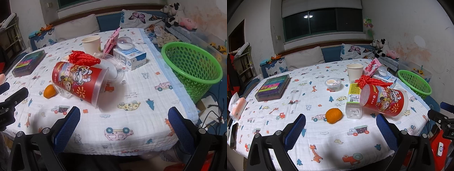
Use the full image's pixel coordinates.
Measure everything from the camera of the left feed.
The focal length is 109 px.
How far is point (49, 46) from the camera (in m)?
0.674
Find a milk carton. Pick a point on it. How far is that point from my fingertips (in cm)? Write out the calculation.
Where the fingertips would meet: pixel (124, 106), depth ≈ 12.9 cm
Milk carton: pixel (132, 58), depth ≈ 31.0 cm
Ahead = object depth - fingertip depth = 31.0 - 12.9 = 18.1 cm
Right of the fingertips ≈ 2.2 cm
Down from the fingertips ≈ -8.9 cm
Total distance = √(ahead² + right² + down²) = √(18.1² + 2.2² + (-8.9)²) = 20.3 cm
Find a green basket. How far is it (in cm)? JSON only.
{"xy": [192, 68], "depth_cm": 47.4}
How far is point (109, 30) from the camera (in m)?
1.343
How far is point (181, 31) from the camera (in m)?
1.041
